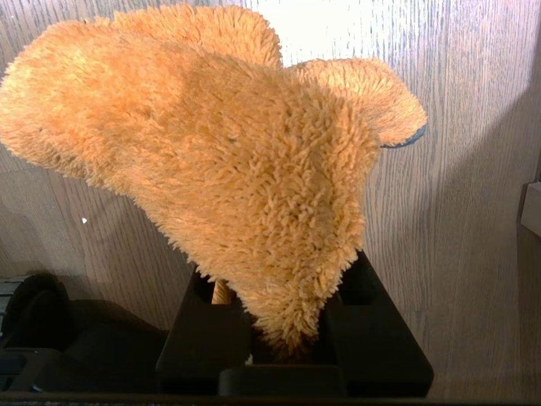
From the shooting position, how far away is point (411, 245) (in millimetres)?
527

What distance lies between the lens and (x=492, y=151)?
48.1 cm

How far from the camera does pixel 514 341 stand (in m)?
0.618

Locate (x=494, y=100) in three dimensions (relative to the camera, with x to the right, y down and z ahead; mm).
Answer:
(268, -124, 454)

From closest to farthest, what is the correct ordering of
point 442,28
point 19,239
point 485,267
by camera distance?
point 442,28 → point 19,239 → point 485,267

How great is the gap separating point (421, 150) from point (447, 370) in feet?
1.324

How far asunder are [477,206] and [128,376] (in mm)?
499

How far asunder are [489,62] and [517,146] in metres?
0.116

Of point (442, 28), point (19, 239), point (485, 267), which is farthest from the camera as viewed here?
point (485, 267)

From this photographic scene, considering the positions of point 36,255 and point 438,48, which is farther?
point 36,255

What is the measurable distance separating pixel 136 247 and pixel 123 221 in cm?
4.4

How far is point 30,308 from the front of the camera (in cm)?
43.3

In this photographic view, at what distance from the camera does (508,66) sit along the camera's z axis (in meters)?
0.439

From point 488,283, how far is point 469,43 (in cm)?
34.8

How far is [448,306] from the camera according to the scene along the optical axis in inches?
22.77

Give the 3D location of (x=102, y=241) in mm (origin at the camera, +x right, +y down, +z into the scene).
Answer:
(-237, 52, 485)

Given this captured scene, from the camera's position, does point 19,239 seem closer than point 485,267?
Yes

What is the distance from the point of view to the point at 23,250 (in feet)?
1.584

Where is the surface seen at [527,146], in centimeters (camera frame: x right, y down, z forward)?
(32.2, -7.2, 47.8)

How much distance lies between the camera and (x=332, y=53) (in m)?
0.417

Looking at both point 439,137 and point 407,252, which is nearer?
point 439,137

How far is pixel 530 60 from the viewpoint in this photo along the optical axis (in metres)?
0.436

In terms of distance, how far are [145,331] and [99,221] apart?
0.188m
